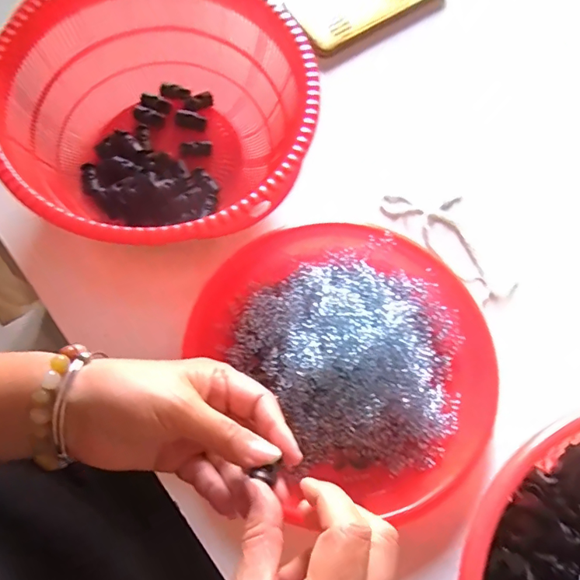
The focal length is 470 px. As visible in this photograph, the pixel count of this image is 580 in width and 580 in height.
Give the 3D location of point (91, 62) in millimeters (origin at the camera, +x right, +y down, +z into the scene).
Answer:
(-166, -189, 401)

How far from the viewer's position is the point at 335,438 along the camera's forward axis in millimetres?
333

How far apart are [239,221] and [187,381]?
111 mm

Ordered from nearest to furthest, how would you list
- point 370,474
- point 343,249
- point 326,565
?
point 326,565 < point 370,474 < point 343,249

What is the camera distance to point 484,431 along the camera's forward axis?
343 millimetres

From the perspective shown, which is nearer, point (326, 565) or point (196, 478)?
point (326, 565)

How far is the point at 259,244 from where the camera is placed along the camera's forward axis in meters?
0.376

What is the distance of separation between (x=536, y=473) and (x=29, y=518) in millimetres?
339

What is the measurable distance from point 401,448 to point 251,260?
180mm

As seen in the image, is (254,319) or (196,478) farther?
(254,319)

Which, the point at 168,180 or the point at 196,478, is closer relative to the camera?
the point at 196,478

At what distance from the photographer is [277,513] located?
222 mm

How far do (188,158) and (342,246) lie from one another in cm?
15.4

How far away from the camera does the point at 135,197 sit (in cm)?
37.8

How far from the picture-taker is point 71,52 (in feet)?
1.269

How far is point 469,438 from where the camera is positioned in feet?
1.132

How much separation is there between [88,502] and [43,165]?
0.833 ft

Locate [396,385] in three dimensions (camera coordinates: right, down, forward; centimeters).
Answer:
(7.3, 6.6, 32.5)

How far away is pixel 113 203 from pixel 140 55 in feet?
0.481

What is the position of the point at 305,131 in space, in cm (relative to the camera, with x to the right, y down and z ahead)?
(1.0, -11.0, 34.2)

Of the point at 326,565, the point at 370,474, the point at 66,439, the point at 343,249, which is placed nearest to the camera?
the point at 326,565

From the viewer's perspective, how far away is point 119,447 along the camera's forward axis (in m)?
0.252

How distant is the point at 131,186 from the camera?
0.379 metres
